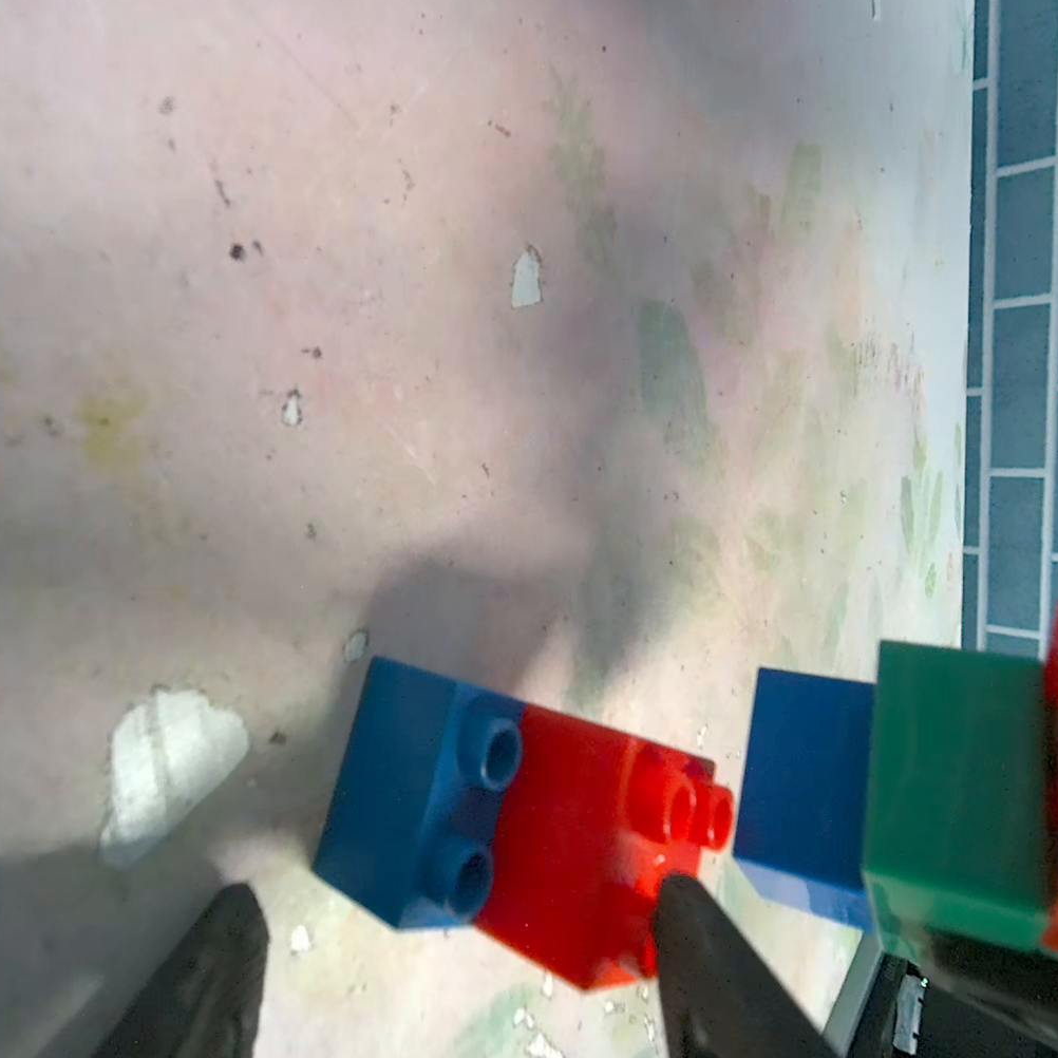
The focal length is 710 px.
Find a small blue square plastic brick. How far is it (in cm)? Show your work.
Location: (431, 755)
Endpoints: (338, 778), (496, 821)
Size in the image = √((496 - 338)² + (821 - 778)²) = 164 px
True size ≈ 2.2 cm
Distance = focal length × true size / size in the image = 710 × 2.2 / 164 = 9.5 cm
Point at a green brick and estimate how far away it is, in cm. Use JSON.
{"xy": [959, 712], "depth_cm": 9.4}
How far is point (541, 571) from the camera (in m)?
0.129
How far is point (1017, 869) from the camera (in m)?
0.085
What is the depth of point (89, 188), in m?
0.071
